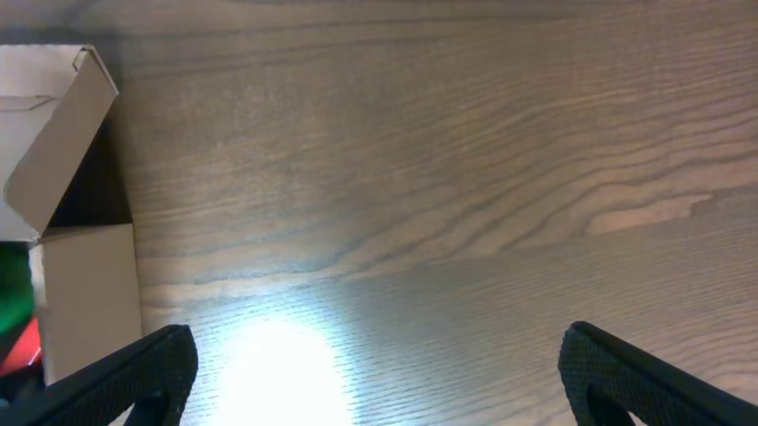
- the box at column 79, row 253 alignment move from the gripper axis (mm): left: 198; down: 60
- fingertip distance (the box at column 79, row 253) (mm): 253
